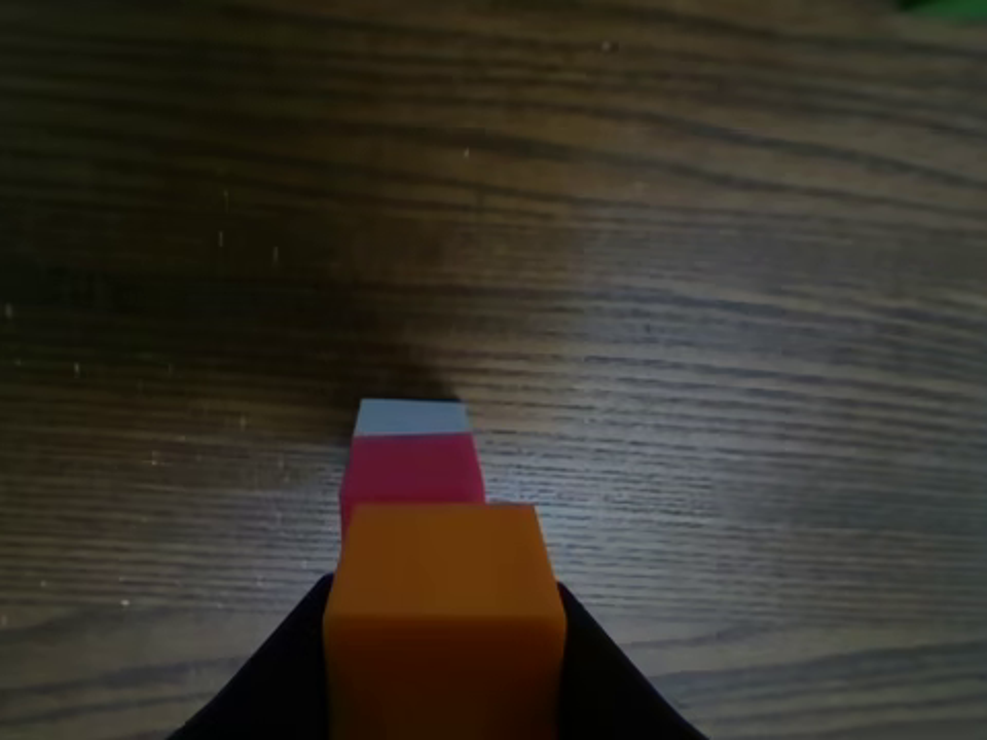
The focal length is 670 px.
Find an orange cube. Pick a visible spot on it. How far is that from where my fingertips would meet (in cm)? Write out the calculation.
Where the fingertips would meet: at (435, 618), depth ≈ 9.6 cm
Orange cube: at (445, 623), depth ≈ 7.2 cm
Ahead = object depth − fingertip depth = 7.2 − 9.6 = -2.4 cm
Right of the fingertips ≈ 0.1 cm
Down from the fingertips ≈ -0.8 cm
Total distance = √(ahead² + right² + down²) = √((-2.4)² + 0.1² + (-0.8)²) = 2.5 cm
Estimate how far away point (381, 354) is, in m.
0.164
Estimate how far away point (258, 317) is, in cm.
16.0
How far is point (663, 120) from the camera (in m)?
0.154
